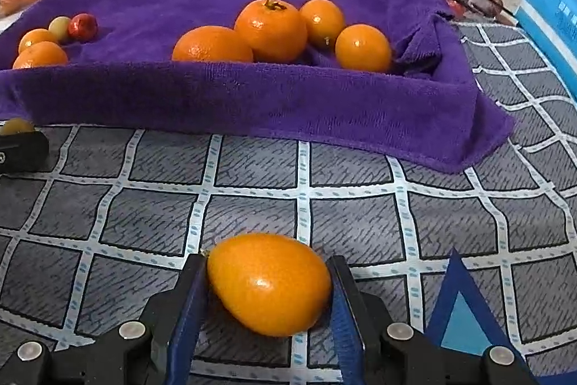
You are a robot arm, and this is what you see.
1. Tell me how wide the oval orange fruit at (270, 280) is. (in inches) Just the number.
1.5
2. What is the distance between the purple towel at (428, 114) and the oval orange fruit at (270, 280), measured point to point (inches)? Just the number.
4.1
